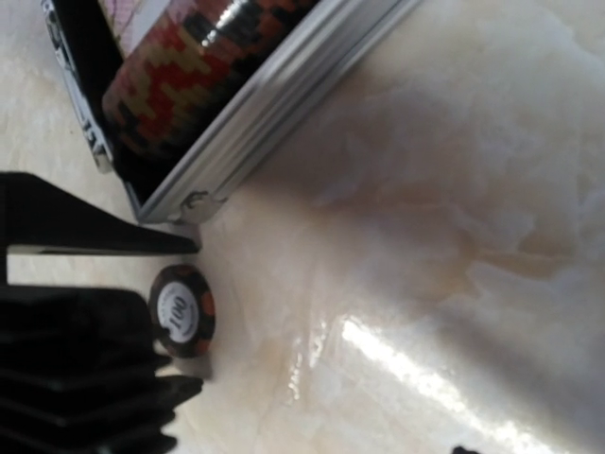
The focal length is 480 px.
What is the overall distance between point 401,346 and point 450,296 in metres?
0.023

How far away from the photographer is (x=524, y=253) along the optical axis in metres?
0.123

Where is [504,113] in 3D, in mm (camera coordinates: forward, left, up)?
(125, -57, 31)

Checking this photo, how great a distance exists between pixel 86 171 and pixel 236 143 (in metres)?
0.133

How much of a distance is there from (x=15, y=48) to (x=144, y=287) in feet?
0.749

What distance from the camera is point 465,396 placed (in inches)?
5.20

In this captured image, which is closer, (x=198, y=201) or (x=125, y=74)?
(x=125, y=74)

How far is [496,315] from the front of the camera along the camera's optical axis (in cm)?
12.7

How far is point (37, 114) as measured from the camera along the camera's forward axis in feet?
0.935

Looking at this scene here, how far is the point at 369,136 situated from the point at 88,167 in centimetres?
16.6

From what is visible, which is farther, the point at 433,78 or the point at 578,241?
the point at 433,78

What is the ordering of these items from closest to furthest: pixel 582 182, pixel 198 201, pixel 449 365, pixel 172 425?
1. pixel 582 182
2. pixel 449 365
3. pixel 198 201
4. pixel 172 425

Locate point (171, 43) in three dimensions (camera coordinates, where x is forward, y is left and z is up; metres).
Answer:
(0.138, 0.038, 0.055)

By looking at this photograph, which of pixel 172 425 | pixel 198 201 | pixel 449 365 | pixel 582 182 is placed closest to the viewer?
pixel 582 182

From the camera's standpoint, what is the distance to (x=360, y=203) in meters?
0.152

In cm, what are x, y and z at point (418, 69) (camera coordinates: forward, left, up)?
(13.9, -3.6, 4.7)

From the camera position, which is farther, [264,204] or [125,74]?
[264,204]

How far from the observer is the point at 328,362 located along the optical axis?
0.160m

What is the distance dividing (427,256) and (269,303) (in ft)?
0.206

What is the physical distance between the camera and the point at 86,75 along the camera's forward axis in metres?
0.185

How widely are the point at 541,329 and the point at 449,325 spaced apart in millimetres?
26

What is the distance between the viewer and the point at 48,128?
0.275m

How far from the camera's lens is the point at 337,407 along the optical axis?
0.518 feet
